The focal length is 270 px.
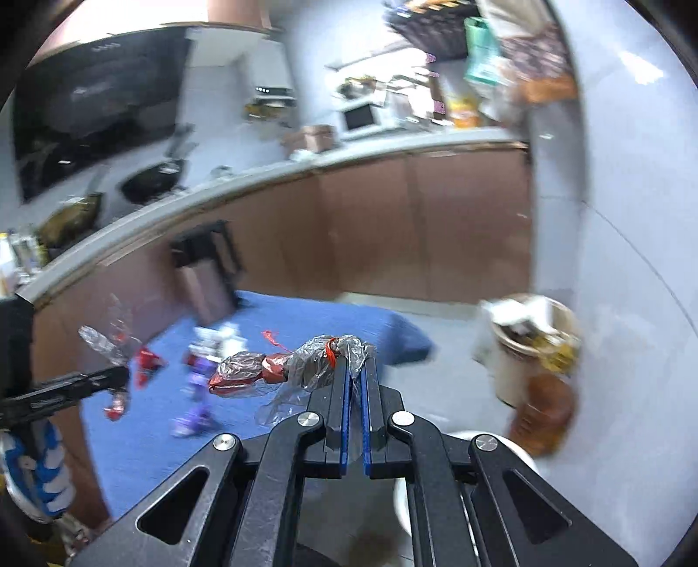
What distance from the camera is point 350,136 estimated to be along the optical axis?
146.8 cm

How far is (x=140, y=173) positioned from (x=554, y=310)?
1.445 metres

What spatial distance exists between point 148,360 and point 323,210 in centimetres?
99.0

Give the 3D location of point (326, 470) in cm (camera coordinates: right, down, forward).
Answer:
(-0.8, 5.2, 6.8)

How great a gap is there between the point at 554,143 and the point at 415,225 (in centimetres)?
63.8

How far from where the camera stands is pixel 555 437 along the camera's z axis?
1.554ft

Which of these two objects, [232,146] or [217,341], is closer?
[217,341]

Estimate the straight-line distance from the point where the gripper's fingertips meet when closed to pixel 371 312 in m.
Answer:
0.384

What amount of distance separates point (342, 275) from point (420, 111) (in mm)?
1036

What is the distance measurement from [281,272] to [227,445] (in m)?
1.039

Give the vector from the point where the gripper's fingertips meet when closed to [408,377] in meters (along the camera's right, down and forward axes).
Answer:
(0.200, 0.261, 0.817)

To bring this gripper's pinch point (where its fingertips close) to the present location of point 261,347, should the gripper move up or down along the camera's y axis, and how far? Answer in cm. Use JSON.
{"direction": "down", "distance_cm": 6.0}

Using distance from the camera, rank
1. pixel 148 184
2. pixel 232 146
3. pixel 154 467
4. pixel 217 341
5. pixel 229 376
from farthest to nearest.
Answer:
1. pixel 232 146
2. pixel 148 184
3. pixel 217 341
4. pixel 154 467
5. pixel 229 376

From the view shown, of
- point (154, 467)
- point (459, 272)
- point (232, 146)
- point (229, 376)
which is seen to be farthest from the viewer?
point (232, 146)

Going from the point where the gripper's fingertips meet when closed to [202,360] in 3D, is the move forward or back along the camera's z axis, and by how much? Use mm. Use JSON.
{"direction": "forward", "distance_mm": 290}

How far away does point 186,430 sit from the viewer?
304mm

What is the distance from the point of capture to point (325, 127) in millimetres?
1345

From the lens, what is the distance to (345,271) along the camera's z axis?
134.9 centimetres

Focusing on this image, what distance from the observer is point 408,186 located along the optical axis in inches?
37.99

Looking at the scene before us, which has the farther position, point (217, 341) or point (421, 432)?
point (217, 341)

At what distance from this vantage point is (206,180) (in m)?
1.204

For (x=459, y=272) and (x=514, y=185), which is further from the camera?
(x=459, y=272)

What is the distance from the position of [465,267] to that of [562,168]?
0.571m

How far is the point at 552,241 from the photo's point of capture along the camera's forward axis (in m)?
0.628

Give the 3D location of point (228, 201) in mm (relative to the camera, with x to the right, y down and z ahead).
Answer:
(-428, -326, 808)

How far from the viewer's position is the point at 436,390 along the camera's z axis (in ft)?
2.819

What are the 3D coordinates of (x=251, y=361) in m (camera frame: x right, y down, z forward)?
(-0.061, 0.039, 0.150)
